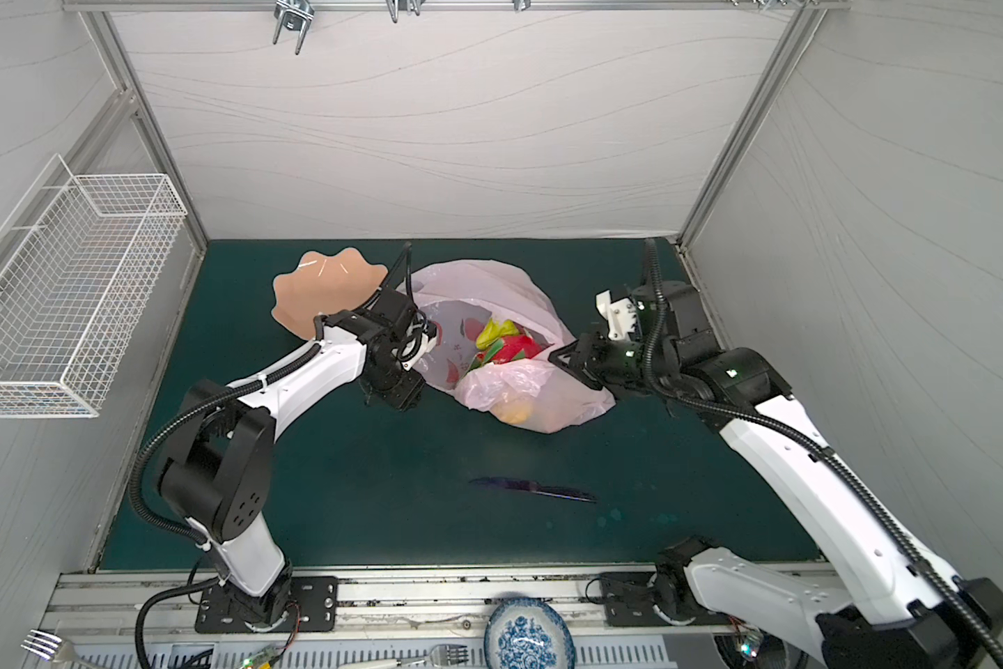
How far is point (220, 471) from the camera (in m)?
0.462
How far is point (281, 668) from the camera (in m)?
0.705
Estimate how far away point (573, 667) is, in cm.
66.2
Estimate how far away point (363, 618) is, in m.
0.742
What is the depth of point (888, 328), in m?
0.749
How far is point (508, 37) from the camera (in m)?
0.898
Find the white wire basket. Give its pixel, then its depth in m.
(37, 324), 0.693 m
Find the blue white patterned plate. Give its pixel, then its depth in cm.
(529, 649), 70.9 cm
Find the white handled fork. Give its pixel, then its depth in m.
(439, 655), 0.714 m
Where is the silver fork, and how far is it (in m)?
(44, 643), 0.704 m
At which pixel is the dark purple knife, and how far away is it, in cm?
(548, 490), 87.2 cm
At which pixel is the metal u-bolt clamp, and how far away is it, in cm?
(294, 10), 80.8 cm
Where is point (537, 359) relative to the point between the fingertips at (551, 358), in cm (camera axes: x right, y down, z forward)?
-1.9, 0.2, 1.0
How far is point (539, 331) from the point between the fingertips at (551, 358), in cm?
4.5
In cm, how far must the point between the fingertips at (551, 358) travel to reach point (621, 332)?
11.0
